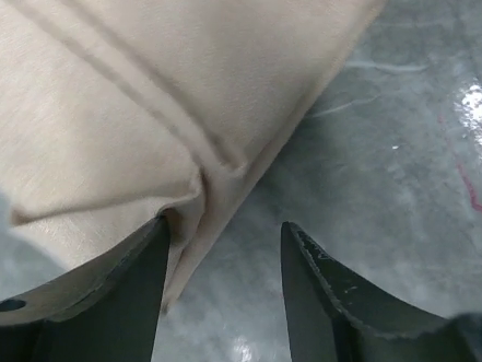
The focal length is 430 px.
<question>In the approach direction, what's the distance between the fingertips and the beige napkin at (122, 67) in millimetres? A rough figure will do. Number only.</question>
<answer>66</answer>
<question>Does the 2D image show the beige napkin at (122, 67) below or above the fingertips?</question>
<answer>above</answer>
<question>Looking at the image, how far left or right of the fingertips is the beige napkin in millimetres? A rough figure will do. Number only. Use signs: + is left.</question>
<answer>43</answer>
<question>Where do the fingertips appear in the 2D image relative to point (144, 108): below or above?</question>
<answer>below</answer>
